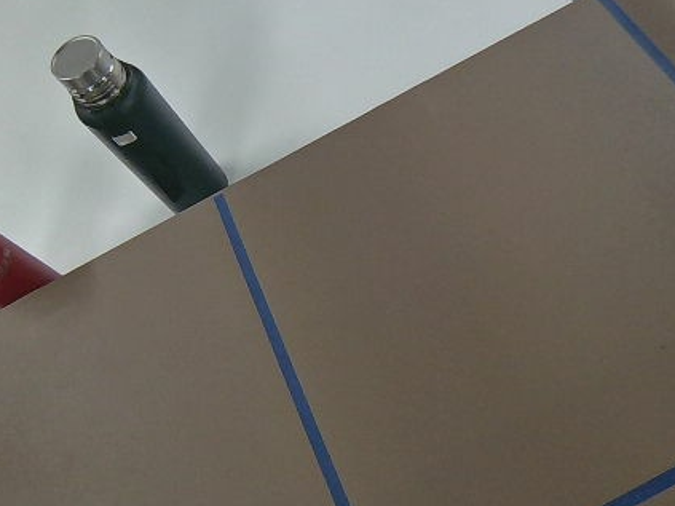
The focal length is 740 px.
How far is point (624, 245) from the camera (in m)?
0.574
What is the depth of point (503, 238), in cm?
60.0
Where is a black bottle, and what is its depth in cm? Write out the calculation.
Location: (117, 102)
Opposite edges: (107, 145), (163, 100)
Span in the image = √((163 − 107)² + (145 − 100)²) = 72 px
Real span ≈ 6.5 cm
Depth = focal length × real span ÷ span in the image = 740 × 6.5 ÷ 72 = 66.8 cm
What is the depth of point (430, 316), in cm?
58.6
